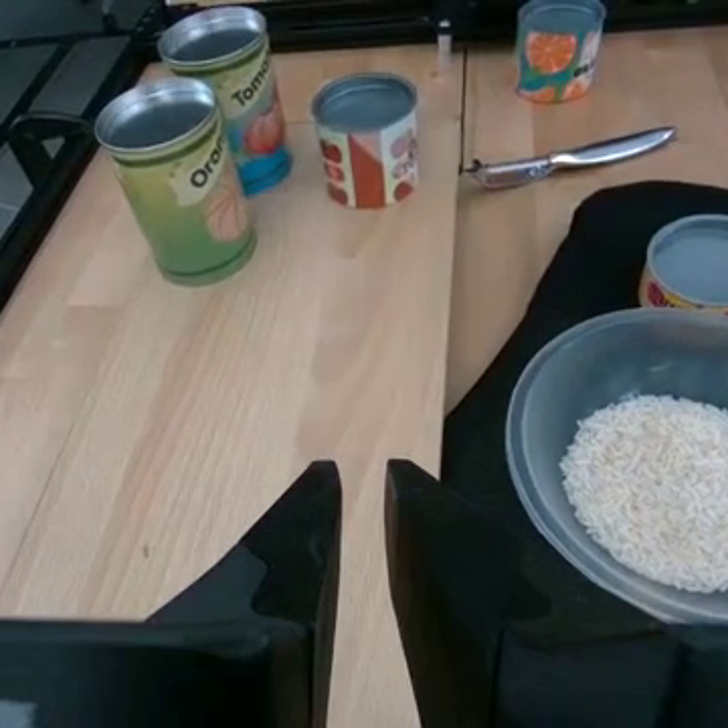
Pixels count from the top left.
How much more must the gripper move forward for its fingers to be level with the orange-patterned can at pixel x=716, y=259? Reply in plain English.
The forward distance from the fingertips along the gripper's pointing direction to the orange-patterned can at pixel x=716, y=259 is 25.2 cm.
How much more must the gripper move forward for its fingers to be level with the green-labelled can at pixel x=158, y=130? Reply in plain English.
The forward distance from the fingertips along the gripper's pointing direction to the green-labelled can at pixel x=158, y=130 is 29.2 cm.
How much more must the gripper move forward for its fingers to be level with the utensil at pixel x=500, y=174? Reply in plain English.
The forward distance from the fingertips along the gripper's pointing direction to the utensil at pixel x=500, y=174 is 39.9 cm.
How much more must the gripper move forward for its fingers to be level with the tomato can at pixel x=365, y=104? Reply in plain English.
The forward distance from the fingertips along the gripper's pointing direction to the tomato can at pixel x=365, y=104 is 33.2 cm.
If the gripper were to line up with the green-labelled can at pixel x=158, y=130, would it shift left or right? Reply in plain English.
The side of the gripper that the green-labelled can at pixel x=158, y=130 is on is the left.
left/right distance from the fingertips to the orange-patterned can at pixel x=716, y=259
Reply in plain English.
The left/right gap between the gripper fingers and the orange-patterned can at pixel x=716, y=259 measures 21.4 cm right.
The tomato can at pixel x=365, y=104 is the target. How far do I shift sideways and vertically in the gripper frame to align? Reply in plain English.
Aligning the claw with the tomato can at pixel x=365, y=104 in the gripper's frame takes 3.0 cm right and 7.2 cm up.
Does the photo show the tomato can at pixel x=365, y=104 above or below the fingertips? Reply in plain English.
In the photo, the tomato can at pixel x=365, y=104 is above the fingertips.
